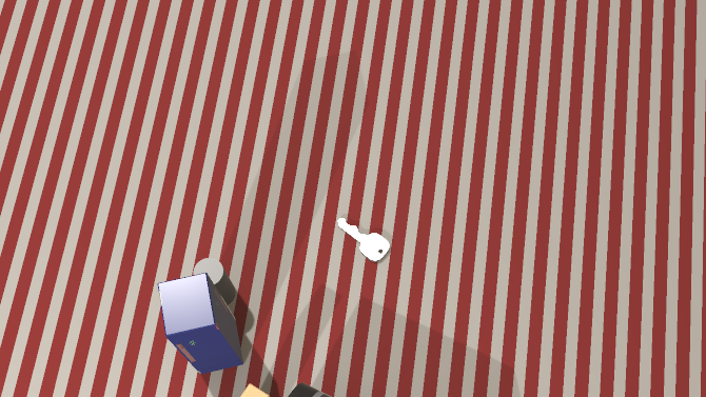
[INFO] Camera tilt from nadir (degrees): 23 degrees
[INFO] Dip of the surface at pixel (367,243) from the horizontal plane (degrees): 2 degrees
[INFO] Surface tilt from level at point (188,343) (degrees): 90 degrees
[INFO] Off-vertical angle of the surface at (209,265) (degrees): 90 degrees
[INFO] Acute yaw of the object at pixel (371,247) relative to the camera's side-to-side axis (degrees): 40 degrees
